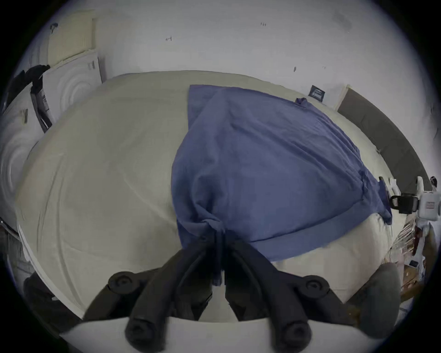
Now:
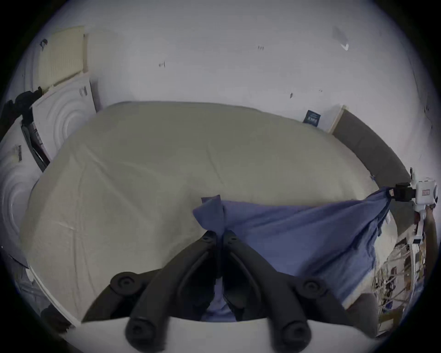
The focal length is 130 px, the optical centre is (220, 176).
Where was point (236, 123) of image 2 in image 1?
[238, 82]
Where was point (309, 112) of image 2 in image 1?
[313, 87]
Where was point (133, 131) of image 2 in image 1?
[139, 84]
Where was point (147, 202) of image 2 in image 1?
[143, 117]
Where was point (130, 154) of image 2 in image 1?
[134, 95]
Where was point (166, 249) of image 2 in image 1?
[152, 148]
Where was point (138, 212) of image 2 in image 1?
[131, 125]
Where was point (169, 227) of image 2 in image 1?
[161, 131]
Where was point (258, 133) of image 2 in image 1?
[261, 90]
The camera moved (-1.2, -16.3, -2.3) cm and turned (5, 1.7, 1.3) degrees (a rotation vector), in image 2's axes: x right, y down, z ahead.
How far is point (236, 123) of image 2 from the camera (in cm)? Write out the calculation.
Match in image 1: (238, 82)
Lens distortion: too large to triangulate
Estimated depth ≈ 60.5 cm
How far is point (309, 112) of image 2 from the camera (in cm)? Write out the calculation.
Match in image 1: (313, 87)
Lens distortion: too large to triangulate
Estimated depth ≈ 90.2 cm
